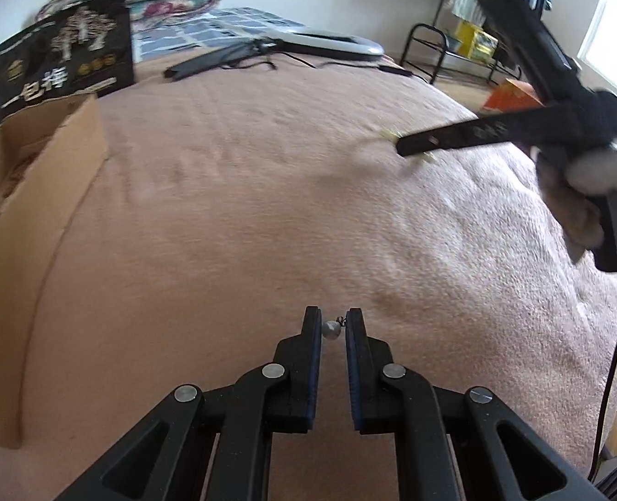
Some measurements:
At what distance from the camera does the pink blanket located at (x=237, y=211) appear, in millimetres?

176 millimetres

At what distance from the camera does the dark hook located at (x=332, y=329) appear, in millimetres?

120 millimetres

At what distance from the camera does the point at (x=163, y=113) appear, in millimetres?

246 millimetres

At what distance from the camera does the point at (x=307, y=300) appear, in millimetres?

146 millimetres

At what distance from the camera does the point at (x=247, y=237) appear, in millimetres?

165 millimetres

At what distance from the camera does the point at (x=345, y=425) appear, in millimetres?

110 millimetres

